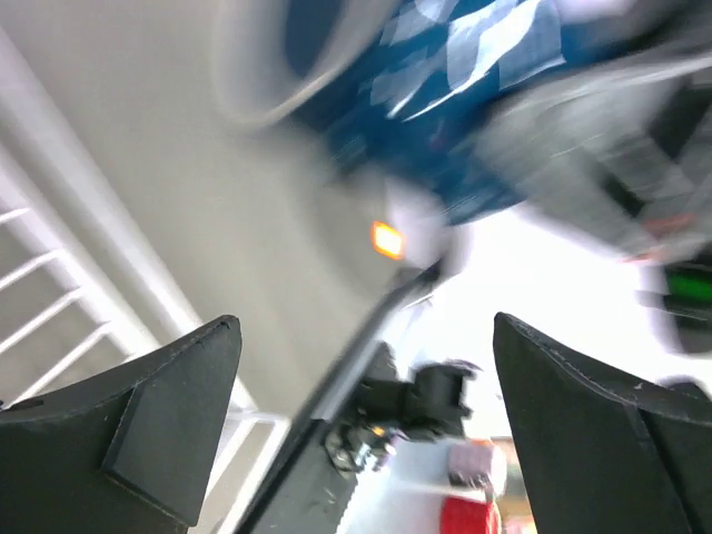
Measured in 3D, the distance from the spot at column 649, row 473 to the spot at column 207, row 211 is 0.38 meters.
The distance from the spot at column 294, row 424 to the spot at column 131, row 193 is 0.28 meters.
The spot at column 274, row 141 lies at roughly 0.48 meters from the camera.
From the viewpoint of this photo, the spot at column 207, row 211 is 0.39 meters away.
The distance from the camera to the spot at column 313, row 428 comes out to 0.49 meters.
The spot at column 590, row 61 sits 0.12 meters from the camera.
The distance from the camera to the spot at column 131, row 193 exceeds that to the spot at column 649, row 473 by 0.26 meters.
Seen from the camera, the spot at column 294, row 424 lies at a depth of 0.47 meters.
